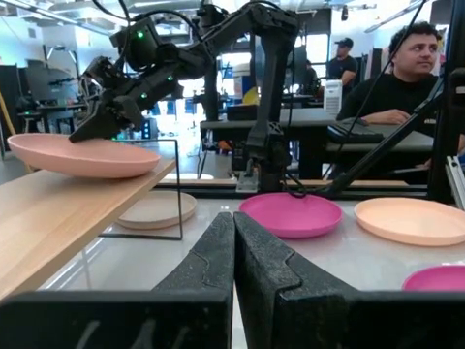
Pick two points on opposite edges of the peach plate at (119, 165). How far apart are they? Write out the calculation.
Physical size ≈ 16.8 cm
Edges: (11, 148), (155, 165)
Apparent size = √((155 - 11)² + (165 - 148)²) = 145 px
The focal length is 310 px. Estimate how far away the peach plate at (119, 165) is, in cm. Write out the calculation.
Distance = focal length × physical size / apparent size = 310 × 16.8 / 145 = 35.9 cm
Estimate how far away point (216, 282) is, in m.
0.061
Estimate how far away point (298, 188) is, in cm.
77.1
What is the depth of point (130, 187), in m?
0.382
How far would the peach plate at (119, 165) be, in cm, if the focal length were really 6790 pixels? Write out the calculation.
Distance = focal length × physical size / apparent size = 6790 × 16.8 / 145 = 786.7 cm
